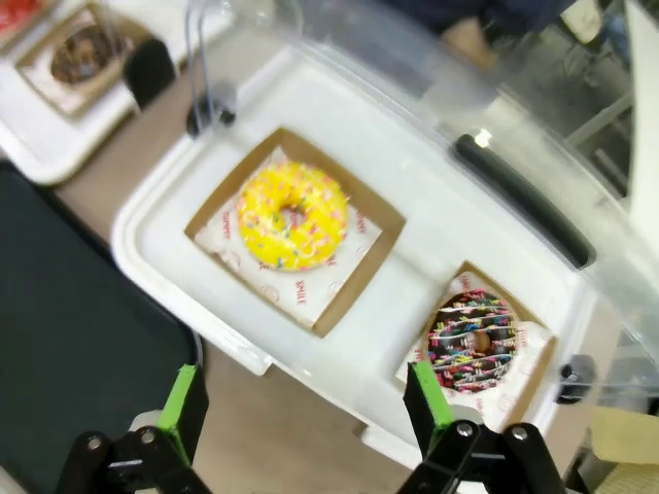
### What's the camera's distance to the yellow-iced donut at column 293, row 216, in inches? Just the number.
12.0

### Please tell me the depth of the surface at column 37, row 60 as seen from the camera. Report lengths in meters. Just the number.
0.301

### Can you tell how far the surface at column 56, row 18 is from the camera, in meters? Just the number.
0.326

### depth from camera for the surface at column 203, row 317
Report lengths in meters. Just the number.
0.281

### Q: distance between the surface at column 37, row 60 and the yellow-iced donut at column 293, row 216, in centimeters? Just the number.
38.2

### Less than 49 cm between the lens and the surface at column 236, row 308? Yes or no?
Yes.

